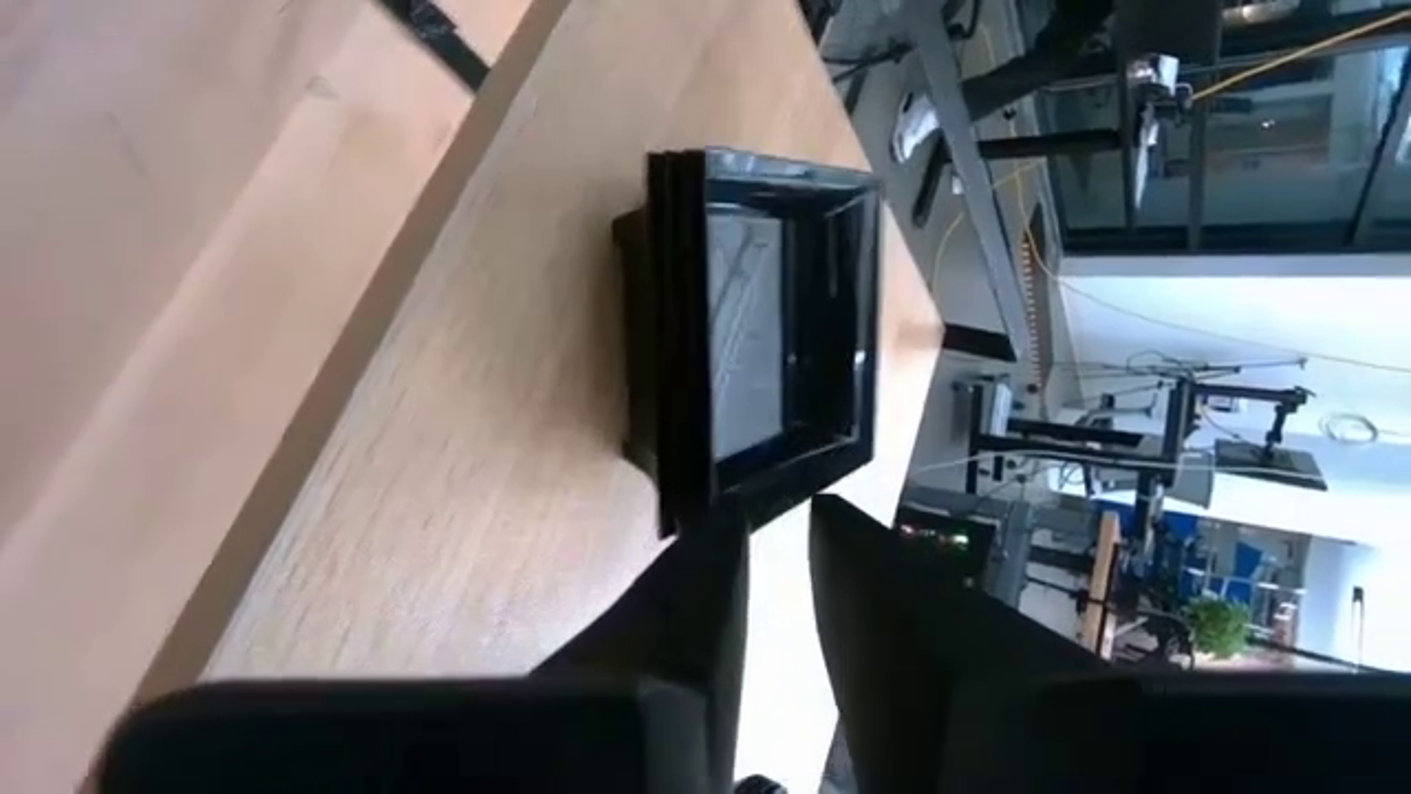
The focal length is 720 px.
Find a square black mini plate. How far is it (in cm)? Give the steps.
Pixel: (746, 243)
Endpoints: (742, 153), (764, 521)
Size in the image = √((764 − 742)² + (521 − 153)²) = 369 px
True size ≈ 6.2 cm
Distance = focal length × true size ÷ size in the image = 720 × 6.2 ÷ 369 = 12.1 cm
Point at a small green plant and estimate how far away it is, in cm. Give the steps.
Pixel: (1218, 618)
Endpoints: (1191, 628), (1246, 628)
Size in the image = 1246 − 1191 = 55 px
True size ≈ 19.3 cm
Distance = focal length × true size ÷ size in the image = 720 × 19.3 ÷ 55 = 252.7 cm
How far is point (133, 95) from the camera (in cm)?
18.0
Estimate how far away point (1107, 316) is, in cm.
427.7
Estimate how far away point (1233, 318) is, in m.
3.782
